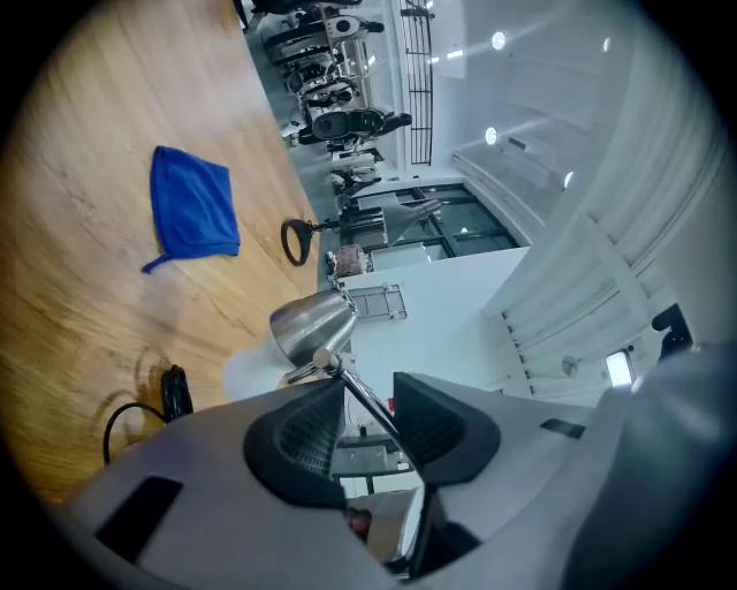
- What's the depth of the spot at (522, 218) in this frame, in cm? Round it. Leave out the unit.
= 317
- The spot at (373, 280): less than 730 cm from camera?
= Yep.
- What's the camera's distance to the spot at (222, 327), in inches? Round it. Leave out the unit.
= 8
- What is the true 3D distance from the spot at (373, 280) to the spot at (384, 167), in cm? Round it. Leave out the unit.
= 471
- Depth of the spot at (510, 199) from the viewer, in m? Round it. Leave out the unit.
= 3.34
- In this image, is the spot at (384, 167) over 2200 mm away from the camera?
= Yep.
